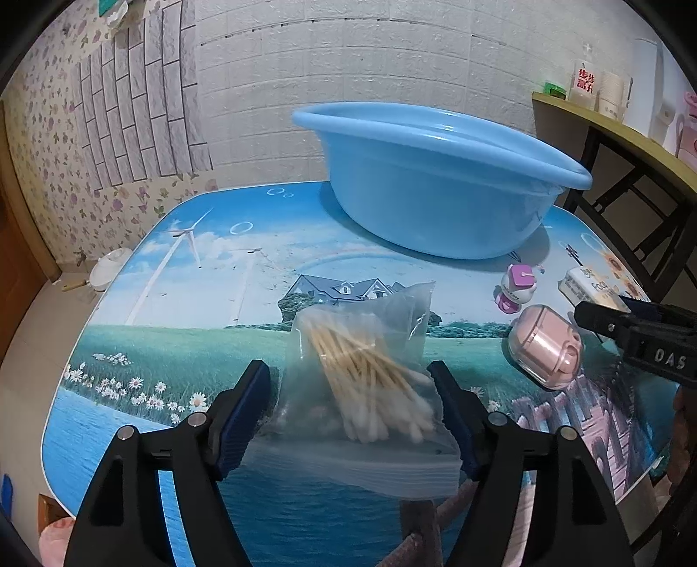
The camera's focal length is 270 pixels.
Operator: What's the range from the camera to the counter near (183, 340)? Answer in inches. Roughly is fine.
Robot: Approximately 5 inches.
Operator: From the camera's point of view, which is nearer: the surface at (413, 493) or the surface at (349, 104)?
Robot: The surface at (413, 493), by the look of it.
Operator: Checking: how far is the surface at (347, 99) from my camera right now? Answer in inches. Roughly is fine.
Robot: Estimated at 21 inches.
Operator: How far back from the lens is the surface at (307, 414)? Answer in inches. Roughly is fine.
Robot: 4 inches, roughly.
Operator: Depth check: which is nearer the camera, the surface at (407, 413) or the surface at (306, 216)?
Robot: The surface at (407, 413), it seems.
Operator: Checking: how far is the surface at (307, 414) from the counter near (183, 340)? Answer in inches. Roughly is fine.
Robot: About 3 inches, straight-line.
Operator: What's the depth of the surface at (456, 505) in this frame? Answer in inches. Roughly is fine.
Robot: Around 3 inches.
